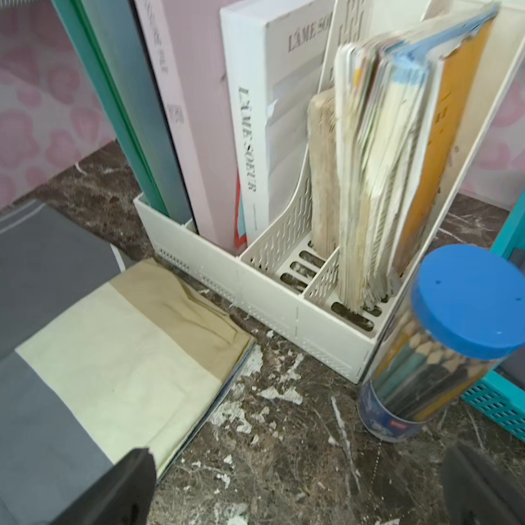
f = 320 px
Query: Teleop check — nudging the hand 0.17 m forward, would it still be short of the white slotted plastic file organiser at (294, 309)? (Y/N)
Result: Y
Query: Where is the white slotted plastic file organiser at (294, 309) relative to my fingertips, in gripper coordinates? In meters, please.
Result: left: 0.003 m; down: 0.081 m; forward: 0.224 m
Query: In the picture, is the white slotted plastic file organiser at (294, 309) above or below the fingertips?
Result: above
